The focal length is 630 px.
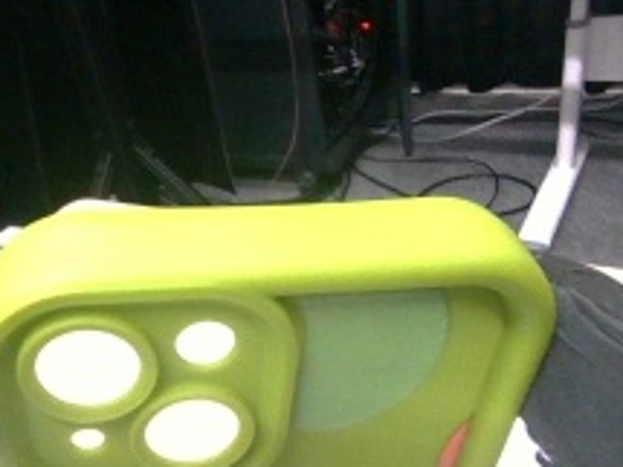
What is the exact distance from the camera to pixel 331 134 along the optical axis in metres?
1.858

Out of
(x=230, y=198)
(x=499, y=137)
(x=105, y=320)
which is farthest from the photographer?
(x=499, y=137)

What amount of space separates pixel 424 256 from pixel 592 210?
5.555ft

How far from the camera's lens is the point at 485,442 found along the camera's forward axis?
9.2cm

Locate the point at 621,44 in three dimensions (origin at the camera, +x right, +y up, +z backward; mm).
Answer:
(680, 422, -1580)

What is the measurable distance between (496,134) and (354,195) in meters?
0.496

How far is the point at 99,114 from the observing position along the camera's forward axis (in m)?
1.529

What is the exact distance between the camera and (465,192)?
70.10 inches

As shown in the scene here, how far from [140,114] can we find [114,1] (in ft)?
0.973

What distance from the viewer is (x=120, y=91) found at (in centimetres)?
156.0

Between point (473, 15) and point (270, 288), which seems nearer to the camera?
point (270, 288)

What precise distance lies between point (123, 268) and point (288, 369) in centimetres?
2.4

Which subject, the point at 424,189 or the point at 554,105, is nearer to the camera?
the point at 424,189

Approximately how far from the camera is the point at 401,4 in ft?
5.005

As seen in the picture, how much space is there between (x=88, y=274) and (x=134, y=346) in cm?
1.0

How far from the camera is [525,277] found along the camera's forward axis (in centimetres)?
8.1

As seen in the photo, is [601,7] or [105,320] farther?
[601,7]

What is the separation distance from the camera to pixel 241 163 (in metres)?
1.770

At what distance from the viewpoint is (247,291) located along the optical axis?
0.072m

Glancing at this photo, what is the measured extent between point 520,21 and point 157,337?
2210mm

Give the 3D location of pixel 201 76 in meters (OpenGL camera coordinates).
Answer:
(-0.275, 0.387, -1.545)

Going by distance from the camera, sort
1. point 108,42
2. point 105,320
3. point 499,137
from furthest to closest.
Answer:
point 499,137
point 108,42
point 105,320

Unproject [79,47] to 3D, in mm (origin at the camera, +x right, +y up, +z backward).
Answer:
(-549, 443, -1434)
